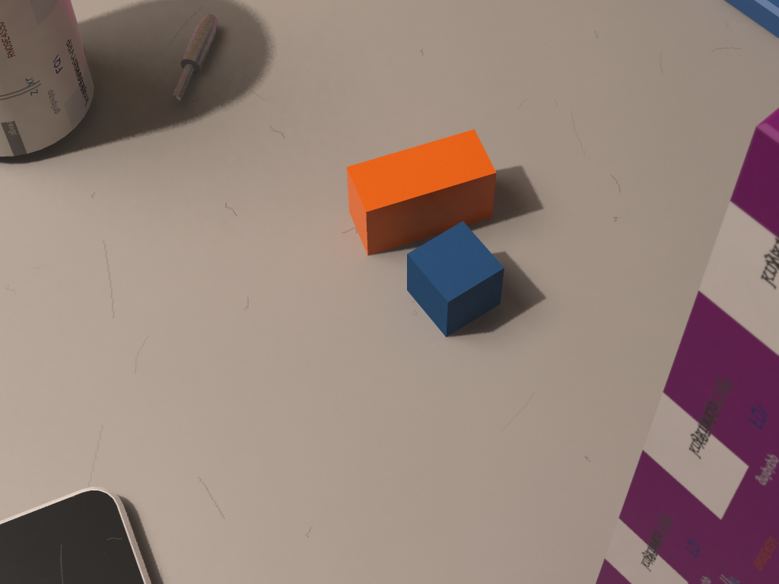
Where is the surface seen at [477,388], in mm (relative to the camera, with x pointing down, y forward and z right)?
(34, 474, 31)

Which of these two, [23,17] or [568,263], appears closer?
[23,17]

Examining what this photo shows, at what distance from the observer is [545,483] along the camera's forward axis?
45.5 cm

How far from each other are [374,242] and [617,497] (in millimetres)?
127

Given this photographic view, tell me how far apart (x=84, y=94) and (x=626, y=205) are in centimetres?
21.3

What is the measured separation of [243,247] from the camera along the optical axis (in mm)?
506

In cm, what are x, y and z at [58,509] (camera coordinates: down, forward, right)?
(7.1, 44.3, -10.8)

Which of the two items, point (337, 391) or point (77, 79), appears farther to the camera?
point (77, 79)

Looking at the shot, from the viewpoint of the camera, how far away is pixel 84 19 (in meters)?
0.567

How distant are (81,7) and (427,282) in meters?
0.209

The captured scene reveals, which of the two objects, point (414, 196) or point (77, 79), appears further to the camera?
point (77, 79)

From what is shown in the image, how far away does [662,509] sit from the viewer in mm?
276

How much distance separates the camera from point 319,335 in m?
0.486

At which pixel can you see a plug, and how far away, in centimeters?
[195,53], 54.6 centimeters

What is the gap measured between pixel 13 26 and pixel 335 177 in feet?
0.428

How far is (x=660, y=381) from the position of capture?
47.5 cm

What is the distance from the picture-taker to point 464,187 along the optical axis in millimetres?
489

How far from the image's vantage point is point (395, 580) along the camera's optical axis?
438mm
